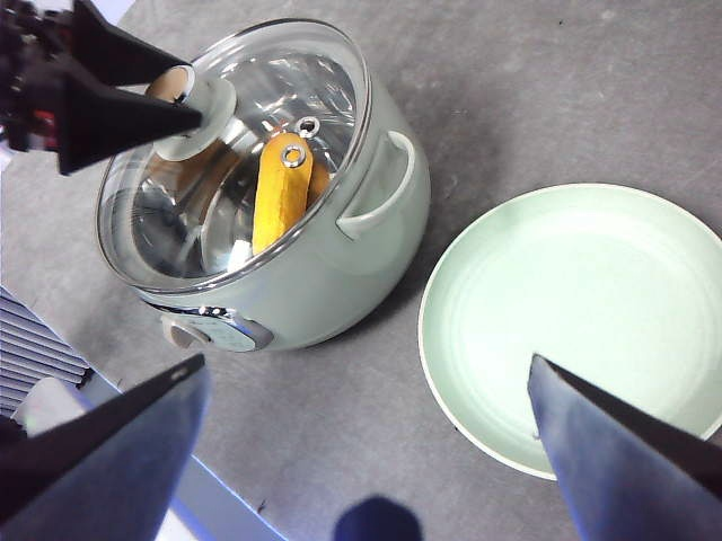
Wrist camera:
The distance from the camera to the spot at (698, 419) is 28.1 centimetres.
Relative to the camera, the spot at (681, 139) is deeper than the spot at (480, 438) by 5.2 centimetres.
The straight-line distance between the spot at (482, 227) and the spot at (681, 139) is 15.6 centimetres.
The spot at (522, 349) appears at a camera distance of 35.2 centimetres.
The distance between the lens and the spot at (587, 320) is 34.2 centimetres.
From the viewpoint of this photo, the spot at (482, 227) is 38.6 centimetres away.
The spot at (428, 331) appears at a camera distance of 37.0 centimetres.
